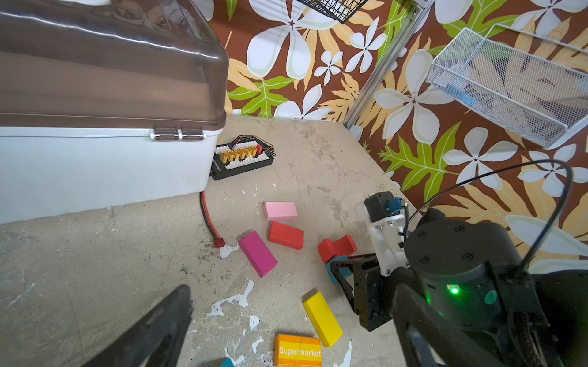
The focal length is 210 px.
**Question:** If I tell the robot to shift its gripper rightward in the camera frame, will that help it reach the pink bar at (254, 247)?
**Answer:** no

**Question:** Suppose a hand presses on the camera-view right side of the pink bar and shoves it sideways; will the pink bar go away from the gripper or toward the gripper?
**Answer:** away from the gripper

